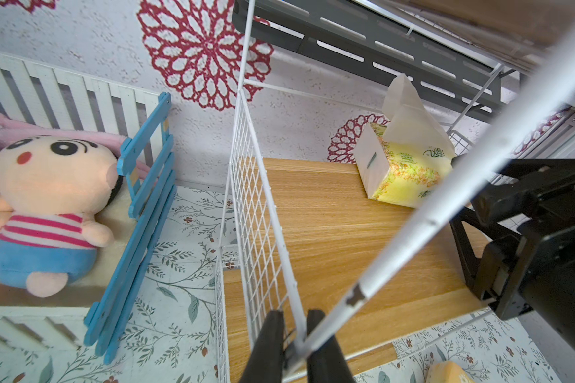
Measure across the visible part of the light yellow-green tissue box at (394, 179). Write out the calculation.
Physical size: about 6.4 cm
Edge pixels: (386, 202), (408, 144)
Apparent size = sqrt((408 - 386)^2 + (202 - 144)^2) = 62 px
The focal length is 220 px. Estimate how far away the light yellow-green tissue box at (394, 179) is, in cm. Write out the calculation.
Distance = focal length * physical size / apparent size = 220 * 6.4 / 62 = 22.7 cm
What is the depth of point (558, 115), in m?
0.548
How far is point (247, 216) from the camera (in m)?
0.179
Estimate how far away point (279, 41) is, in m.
0.284
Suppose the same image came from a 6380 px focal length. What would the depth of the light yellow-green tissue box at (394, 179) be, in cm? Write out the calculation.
Distance = focal length * physical size / apparent size = 6380 * 6.4 / 62 = 658.6 cm
